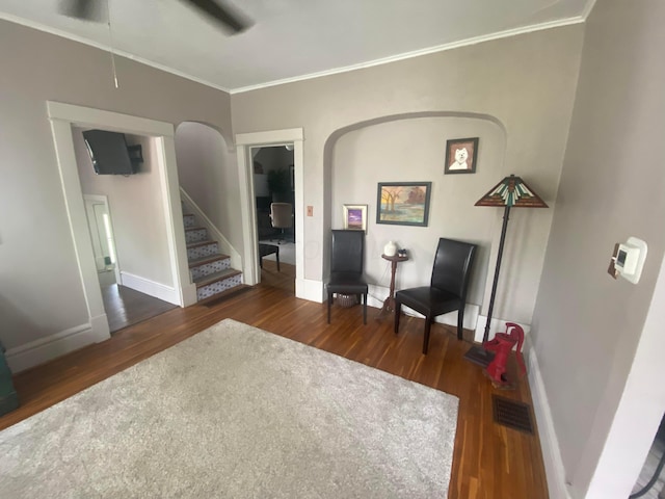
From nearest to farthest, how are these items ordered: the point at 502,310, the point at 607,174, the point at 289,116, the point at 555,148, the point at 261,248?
the point at 607,174, the point at 555,148, the point at 502,310, the point at 289,116, the point at 261,248

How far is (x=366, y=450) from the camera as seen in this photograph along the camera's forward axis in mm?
1521

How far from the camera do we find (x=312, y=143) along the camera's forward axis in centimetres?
313

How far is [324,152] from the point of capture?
3.12m

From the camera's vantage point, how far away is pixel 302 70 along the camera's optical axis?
9.37ft

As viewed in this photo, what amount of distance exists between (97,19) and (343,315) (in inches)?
133

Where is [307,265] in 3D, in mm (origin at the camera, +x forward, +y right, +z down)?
(3562, -345, 218)

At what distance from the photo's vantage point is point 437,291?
264 centimetres

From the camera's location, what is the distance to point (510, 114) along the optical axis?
218cm

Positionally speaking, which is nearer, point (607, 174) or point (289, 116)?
point (607, 174)

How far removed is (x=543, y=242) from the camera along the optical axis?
224 centimetres

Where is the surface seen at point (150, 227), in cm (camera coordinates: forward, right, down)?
(344, -239, -29)

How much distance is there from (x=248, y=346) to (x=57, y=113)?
8.29ft

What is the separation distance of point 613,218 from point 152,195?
410cm

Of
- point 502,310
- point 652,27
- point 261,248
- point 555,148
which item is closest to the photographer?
point 652,27

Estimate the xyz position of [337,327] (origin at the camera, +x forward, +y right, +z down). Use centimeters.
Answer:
(290, 5, 87)

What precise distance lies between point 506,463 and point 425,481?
1.68 ft

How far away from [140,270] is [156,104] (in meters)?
2.27

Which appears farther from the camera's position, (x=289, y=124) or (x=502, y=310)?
(x=289, y=124)

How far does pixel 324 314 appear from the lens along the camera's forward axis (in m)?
3.21

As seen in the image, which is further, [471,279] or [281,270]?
[281,270]

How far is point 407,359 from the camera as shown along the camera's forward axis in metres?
2.36

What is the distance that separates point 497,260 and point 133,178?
4.30 metres
